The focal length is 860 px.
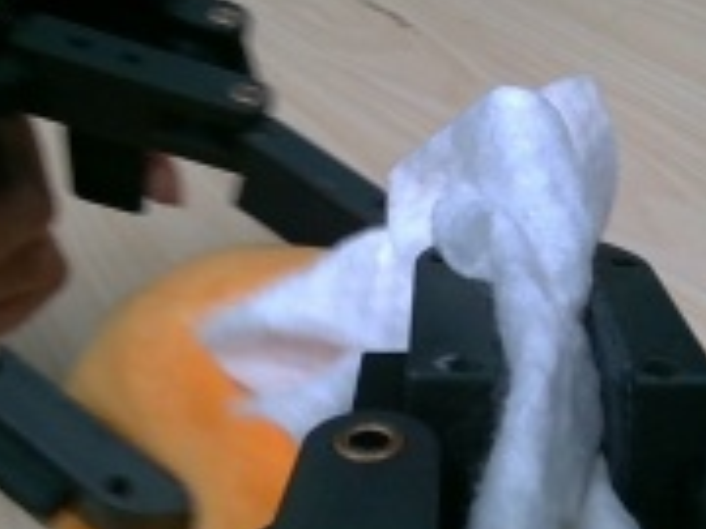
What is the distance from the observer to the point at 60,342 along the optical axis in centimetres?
29.6

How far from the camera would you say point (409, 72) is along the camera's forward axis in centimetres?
37.7

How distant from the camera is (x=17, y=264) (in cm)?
20.4

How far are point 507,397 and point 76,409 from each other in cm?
7.6

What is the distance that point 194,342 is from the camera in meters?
0.124

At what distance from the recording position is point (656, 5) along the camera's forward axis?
38.2 cm

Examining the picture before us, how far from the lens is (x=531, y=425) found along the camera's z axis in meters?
0.076

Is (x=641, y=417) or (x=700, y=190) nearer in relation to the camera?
(x=641, y=417)

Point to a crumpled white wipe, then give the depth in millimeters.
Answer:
[519, 260], 88 millimeters

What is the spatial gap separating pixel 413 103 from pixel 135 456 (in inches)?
10.61

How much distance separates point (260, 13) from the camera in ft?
1.457

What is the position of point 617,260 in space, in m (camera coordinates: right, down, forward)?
(0.030, 0.000, 0.093)

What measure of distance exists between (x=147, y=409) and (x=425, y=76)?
27.9 centimetres

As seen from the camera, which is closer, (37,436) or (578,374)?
(578,374)

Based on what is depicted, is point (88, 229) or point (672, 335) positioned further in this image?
point (88, 229)

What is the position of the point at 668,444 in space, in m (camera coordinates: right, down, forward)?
(0.028, 0.016, 0.072)

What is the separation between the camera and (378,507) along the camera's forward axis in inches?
2.43
